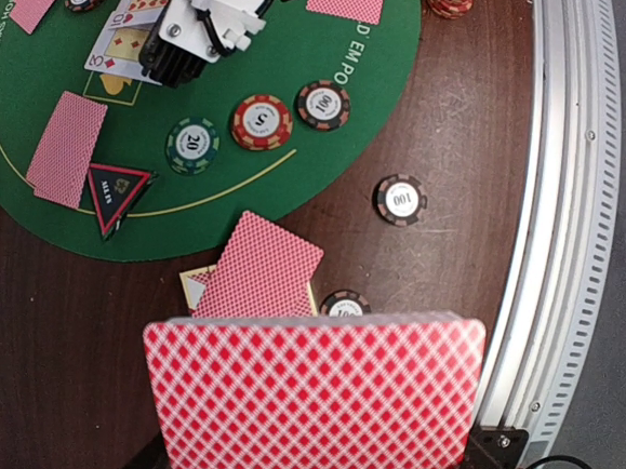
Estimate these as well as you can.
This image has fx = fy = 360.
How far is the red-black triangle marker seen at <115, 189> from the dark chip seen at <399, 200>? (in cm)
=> 22.0 cm.
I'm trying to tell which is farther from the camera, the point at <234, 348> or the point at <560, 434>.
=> The point at <560, 434>.
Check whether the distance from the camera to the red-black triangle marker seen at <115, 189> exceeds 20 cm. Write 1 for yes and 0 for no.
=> 1
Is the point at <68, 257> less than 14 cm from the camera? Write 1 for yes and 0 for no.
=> 0
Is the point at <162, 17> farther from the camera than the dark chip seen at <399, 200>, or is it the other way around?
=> The dark chip seen at <399, 200>.
